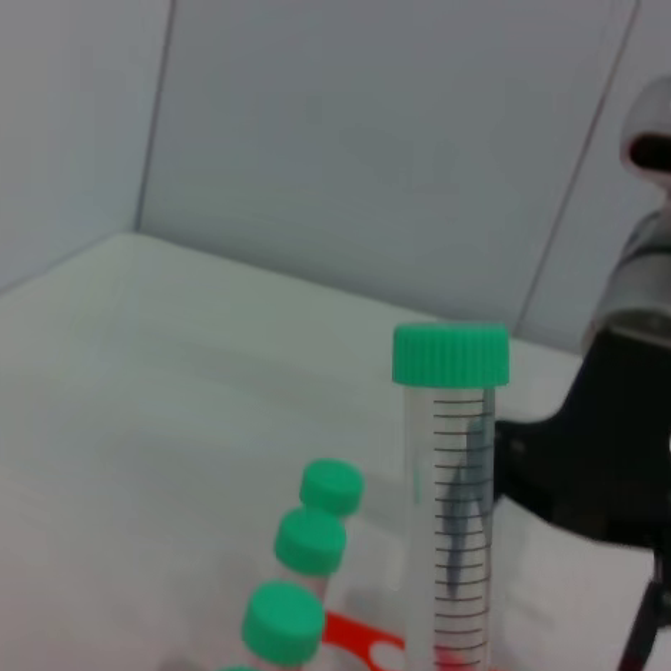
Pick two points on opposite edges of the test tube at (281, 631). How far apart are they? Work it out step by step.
Physical size ≈ 2.0 cm
Opposite edges: (245, 614), (317, 649)
Size in the image = √((317 - 245)² + (649 - 614)²) = 80 px
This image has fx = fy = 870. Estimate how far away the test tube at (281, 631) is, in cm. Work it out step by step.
Distance = focal length · physical size / size in the image = 870 · 2.0 / 80 = 21.8 cm
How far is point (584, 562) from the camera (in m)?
0.49
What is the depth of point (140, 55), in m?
0.74
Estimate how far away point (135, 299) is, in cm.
70.4
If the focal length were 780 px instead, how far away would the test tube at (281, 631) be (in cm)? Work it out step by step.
Distance = focal length · physical size / size in the image = 780 · 2.0 / 80 = 19.5 cm
